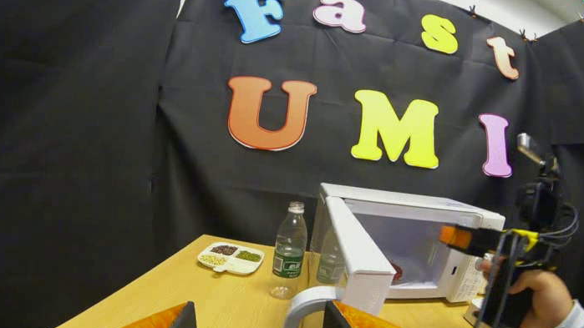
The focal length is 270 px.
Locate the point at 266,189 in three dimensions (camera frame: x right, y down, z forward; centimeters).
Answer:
(-8.3, 9.5, 88.5)

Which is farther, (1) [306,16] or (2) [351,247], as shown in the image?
(1) [306,16]

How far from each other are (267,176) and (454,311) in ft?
2.351

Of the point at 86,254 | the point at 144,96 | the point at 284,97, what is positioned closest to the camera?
the point at 86,254

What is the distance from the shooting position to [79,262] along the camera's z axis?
1.792ft

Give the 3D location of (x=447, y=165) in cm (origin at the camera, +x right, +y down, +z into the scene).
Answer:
(58.9, -0.8, 89.1)

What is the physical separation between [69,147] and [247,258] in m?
0.593

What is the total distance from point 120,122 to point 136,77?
0.179m

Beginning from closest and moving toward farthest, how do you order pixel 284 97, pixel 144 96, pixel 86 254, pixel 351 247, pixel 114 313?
pixel 351 247 → pixel 114 313 → pixel 86 254 → pixel 144 96 → pixel 284 97

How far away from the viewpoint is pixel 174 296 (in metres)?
0.399

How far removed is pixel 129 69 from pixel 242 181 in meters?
0.574

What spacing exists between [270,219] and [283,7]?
0.958m

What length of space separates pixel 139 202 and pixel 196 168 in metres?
0.237

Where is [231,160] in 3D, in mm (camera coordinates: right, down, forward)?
(-204, -15, 881)

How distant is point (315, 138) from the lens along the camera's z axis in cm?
91.2

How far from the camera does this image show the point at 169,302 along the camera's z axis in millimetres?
377

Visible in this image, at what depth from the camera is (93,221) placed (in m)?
0.608

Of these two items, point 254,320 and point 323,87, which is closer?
point 254,320

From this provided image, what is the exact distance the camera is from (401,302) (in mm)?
466

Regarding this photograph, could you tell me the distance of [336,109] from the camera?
3.033ft

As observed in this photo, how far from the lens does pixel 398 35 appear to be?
3.097 ft

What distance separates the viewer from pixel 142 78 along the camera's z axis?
74.0 cm

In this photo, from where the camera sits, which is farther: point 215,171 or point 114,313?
point 215,171
